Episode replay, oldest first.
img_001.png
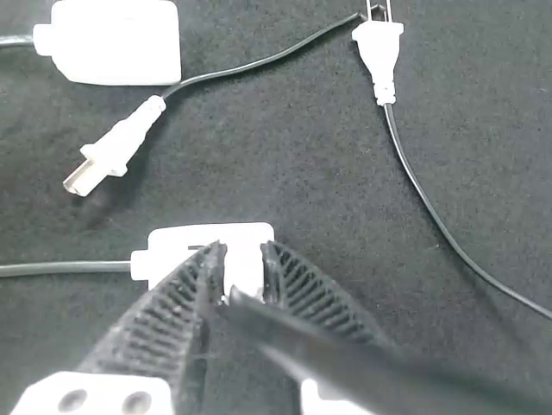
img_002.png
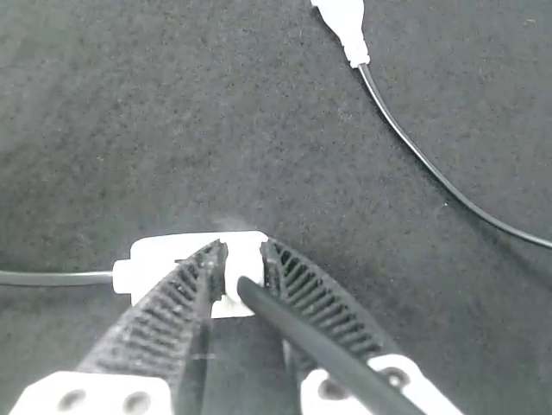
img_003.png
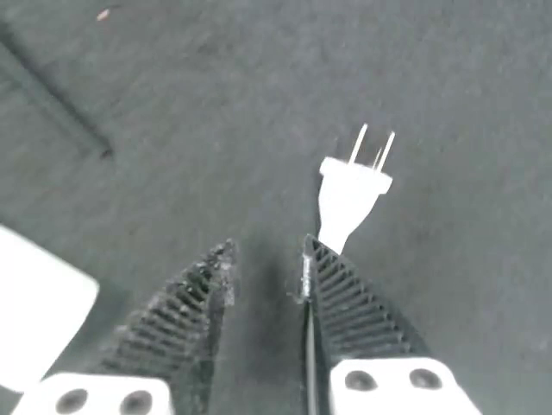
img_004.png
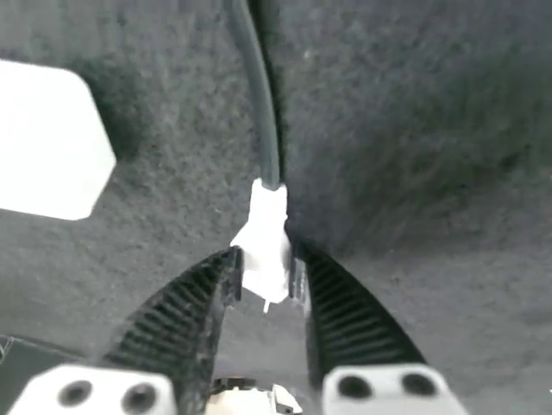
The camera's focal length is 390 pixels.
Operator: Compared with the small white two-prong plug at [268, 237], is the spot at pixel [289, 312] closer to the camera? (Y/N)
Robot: N
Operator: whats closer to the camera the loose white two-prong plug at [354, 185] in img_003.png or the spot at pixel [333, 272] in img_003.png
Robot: the spot at pixel [333, 272] in img_003.png
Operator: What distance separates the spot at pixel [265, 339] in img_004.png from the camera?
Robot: around 0.189 metres
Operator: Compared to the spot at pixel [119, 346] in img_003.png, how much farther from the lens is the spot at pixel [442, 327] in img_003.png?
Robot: around 0.093 metres
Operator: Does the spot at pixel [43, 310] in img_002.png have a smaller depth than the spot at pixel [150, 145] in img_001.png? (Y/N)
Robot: Y
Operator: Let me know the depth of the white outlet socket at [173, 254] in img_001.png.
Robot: around 0.146 metres
